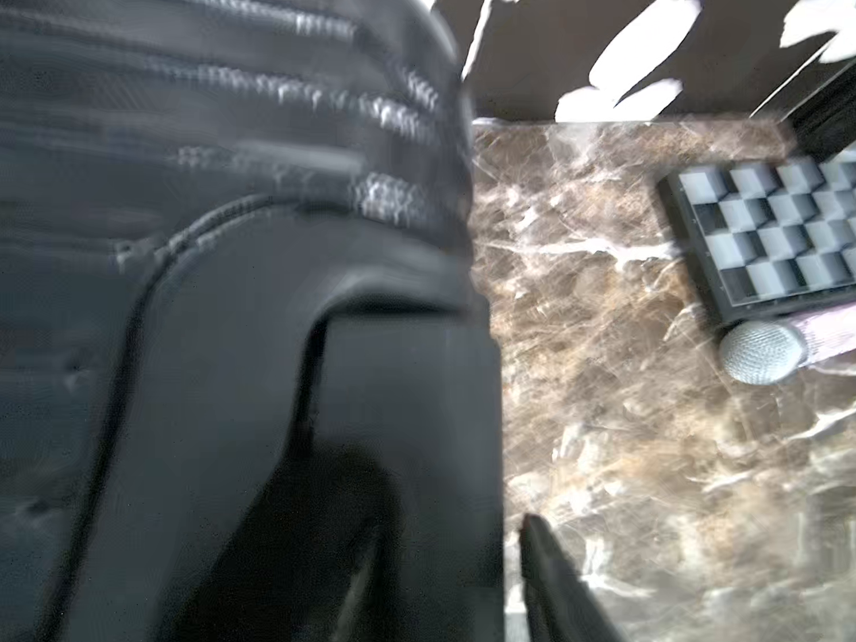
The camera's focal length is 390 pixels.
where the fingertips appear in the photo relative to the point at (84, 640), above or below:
Above.
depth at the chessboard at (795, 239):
14.6 inches.
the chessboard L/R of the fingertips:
Right.
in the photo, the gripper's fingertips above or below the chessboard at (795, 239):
Below.
